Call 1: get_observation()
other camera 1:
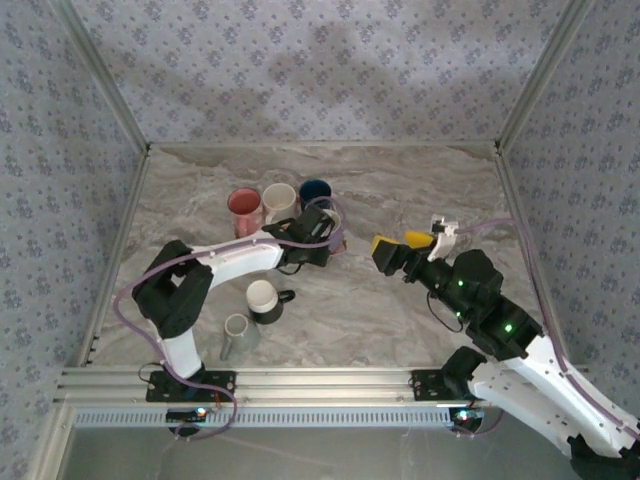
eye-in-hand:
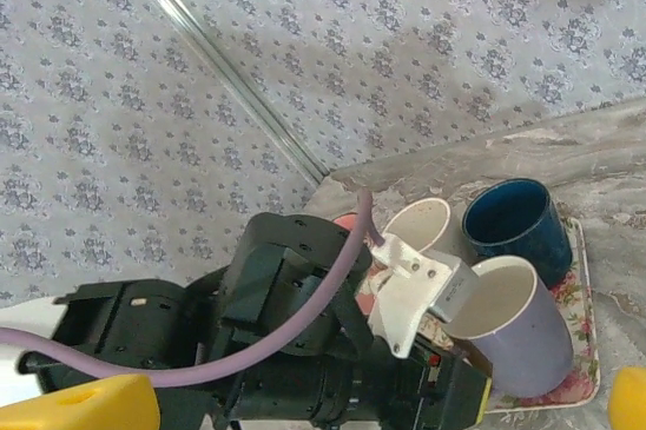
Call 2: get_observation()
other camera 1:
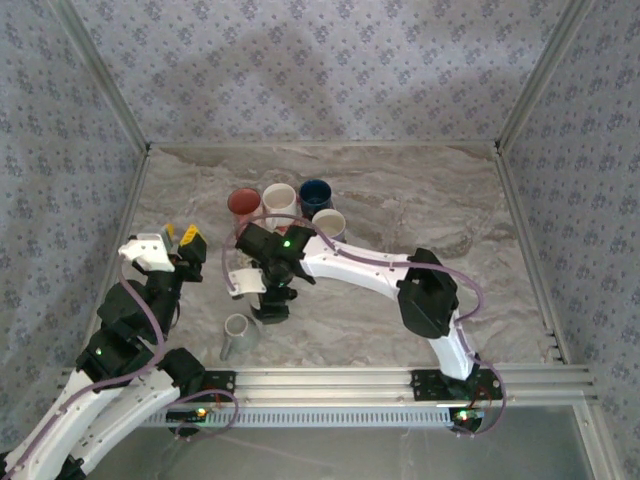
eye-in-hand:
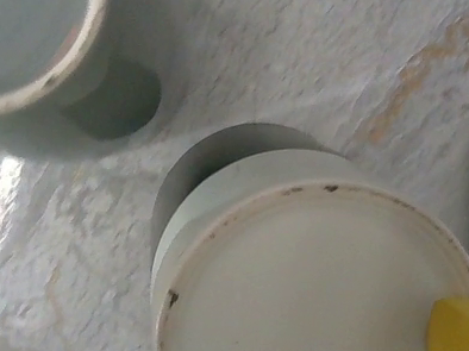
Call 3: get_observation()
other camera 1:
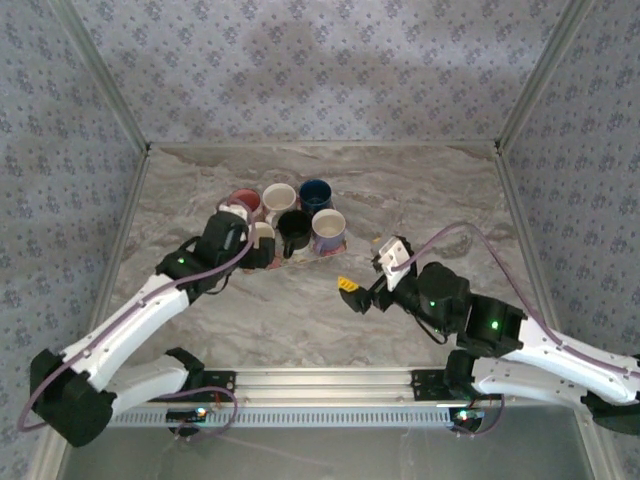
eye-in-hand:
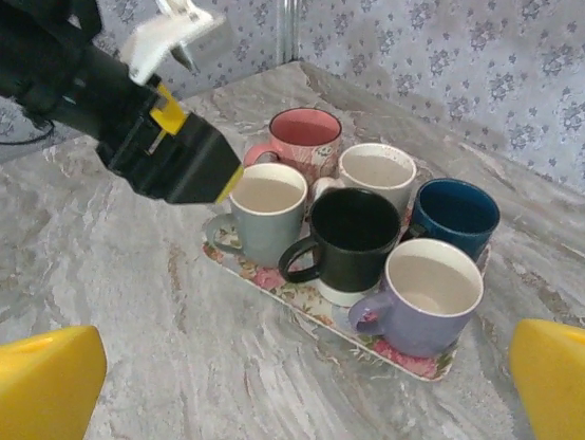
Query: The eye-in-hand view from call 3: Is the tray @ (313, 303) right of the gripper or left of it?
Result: Right, judging by the image.
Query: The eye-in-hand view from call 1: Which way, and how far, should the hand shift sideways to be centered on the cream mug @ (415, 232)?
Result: Close to 1.7 inches right.
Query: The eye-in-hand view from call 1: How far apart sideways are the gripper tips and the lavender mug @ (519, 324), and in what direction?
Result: Approximately 3.9 inches right.
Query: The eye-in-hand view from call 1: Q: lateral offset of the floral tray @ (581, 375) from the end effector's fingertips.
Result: 6.6 inches right, more or less.
